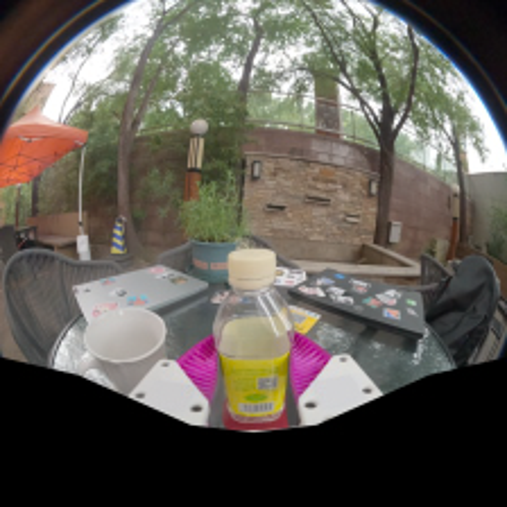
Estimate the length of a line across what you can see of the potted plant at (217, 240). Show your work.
Real size ≈ 27.5 cm
Edges: (203, 183), (227, 278)
Size in the image = sqrt((227 - 203)^2 + (278 - 183)^2) = 98 px
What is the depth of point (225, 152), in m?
2.420
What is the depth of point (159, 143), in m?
2.484
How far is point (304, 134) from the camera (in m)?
2.976
